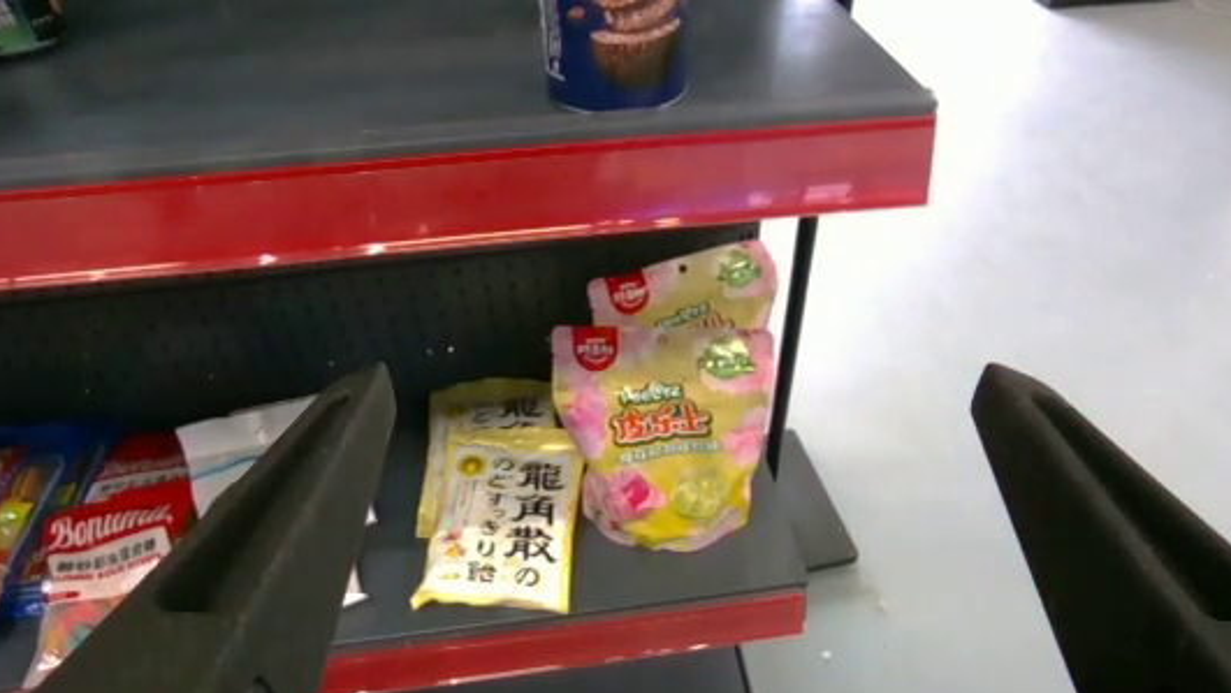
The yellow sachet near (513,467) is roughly 123 millimetres across.
